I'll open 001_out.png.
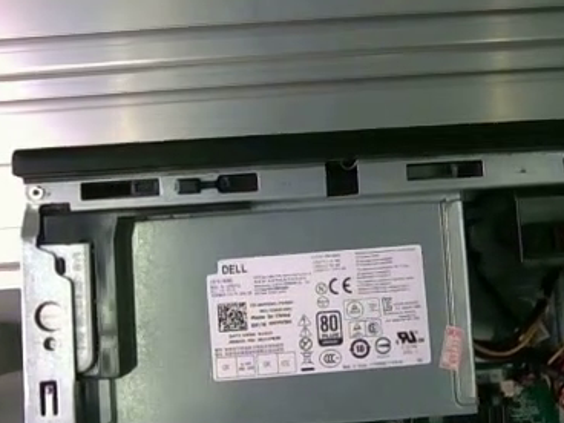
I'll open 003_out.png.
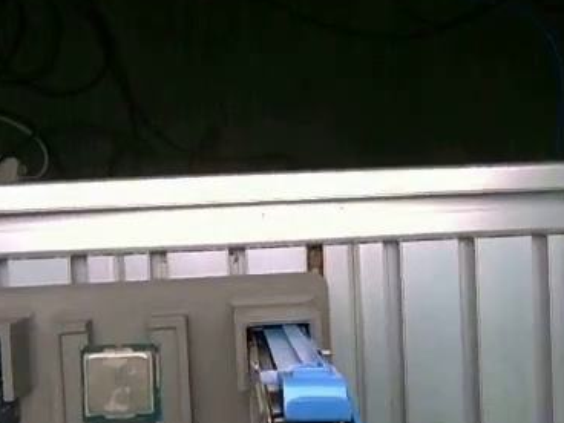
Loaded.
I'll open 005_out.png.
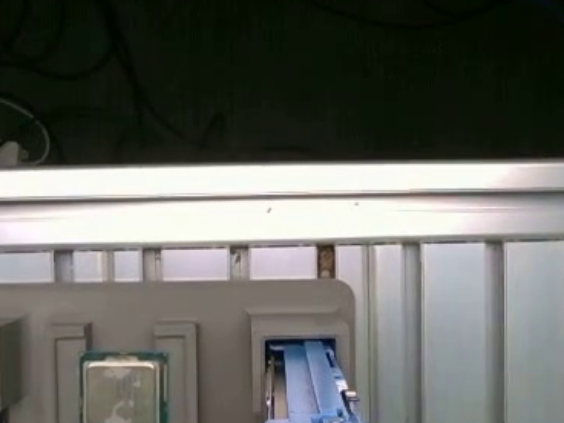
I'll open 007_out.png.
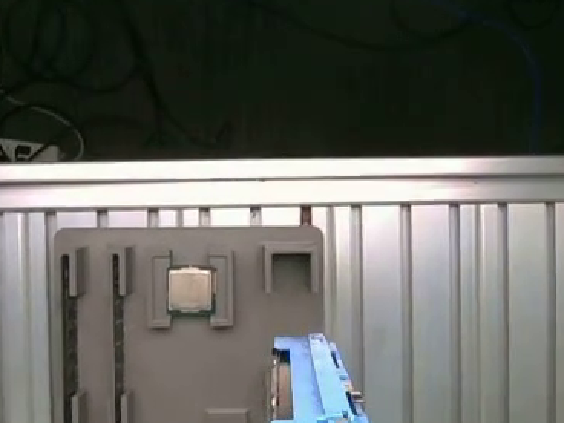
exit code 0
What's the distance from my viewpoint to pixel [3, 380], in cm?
~47 cm.

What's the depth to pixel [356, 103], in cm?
~133 cm.

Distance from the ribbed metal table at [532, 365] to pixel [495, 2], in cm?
~107 cm.

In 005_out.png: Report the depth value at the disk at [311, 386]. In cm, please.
~18 cm.

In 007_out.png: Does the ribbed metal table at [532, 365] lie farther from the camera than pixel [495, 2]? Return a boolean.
False

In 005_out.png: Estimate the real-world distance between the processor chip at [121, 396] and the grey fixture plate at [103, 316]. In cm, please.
~4 cm.

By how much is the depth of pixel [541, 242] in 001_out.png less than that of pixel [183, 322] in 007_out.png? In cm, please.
24 cm.

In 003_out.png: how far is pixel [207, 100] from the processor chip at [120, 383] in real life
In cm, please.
~91 cm.

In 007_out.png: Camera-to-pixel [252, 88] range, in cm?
~132 cm.

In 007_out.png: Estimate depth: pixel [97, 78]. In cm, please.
~130 cm.

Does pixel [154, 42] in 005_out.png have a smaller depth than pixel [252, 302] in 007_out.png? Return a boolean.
False

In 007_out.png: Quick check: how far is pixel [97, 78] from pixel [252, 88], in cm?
~33 cm.

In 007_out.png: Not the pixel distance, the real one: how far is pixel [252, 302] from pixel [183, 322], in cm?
~5 cm.

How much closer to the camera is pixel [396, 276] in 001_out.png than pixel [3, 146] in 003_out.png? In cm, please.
92 cm.

